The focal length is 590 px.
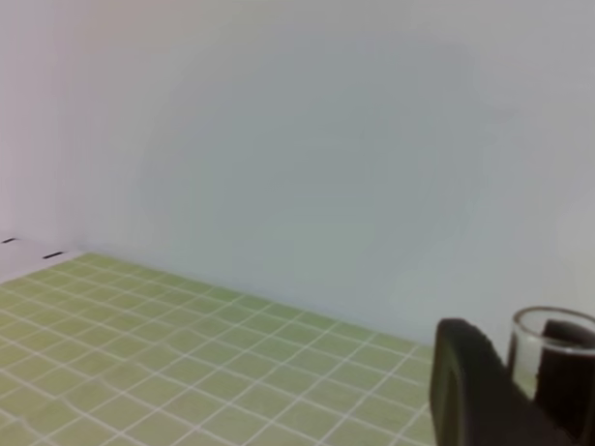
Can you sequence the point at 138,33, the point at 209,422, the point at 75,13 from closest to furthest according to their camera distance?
the point at 209,422 < the point at 138,33 < the point at 75,13

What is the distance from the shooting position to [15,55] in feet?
2.972

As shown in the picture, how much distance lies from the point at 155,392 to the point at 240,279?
0.791 feet

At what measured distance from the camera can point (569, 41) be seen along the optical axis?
18.53 inches

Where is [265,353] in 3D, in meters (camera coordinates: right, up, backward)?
(-0.032, -0.133, -0.593)

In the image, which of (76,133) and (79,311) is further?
(76,133)

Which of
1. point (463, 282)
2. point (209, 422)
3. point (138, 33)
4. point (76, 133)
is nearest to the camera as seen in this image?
point (209, 422)

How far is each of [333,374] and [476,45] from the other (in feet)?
1.043

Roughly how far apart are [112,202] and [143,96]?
183mm

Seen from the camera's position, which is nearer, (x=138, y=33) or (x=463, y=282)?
(x=463, y=282)

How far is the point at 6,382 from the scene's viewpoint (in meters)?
0.555

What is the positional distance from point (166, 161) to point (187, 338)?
0.255 meters

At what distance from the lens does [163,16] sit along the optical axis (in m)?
0.703

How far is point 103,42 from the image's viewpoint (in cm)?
78.0

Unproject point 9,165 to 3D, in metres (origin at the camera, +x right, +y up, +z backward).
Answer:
(-0.493, 0.097, -1.007)

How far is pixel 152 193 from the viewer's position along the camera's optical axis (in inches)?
31.68

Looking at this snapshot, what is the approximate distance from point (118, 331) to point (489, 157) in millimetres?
428

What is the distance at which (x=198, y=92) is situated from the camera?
705 mm

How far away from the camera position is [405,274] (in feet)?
2.000

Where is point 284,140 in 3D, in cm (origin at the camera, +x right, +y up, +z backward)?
(-1.4, 9.1, -65.1)

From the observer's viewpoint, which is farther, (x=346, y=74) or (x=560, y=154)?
(x=346, y=74)

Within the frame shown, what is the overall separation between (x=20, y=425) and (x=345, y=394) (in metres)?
0.277

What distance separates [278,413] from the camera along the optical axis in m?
0.493
